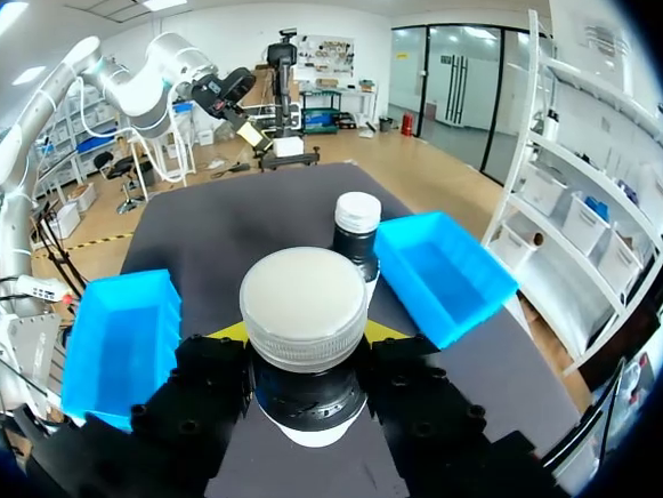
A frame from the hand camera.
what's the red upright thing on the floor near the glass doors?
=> looks like a fire extinguisher
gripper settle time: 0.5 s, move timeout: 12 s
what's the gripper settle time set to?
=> 0.5 s
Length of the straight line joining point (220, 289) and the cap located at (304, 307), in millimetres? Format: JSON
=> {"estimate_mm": 343}
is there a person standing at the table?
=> no, nobody there
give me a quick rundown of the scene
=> Wrist view over a dark grey table in a lab or workshop, with a white-capped dark bottle between the gripper jaws and a similar bottle behind it. Blue open bins sit on the left and right, and a white robot arm reaches in from the left. The background has shelving, a pegboard of tools and glass doors.
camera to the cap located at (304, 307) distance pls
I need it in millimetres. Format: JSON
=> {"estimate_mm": 74}
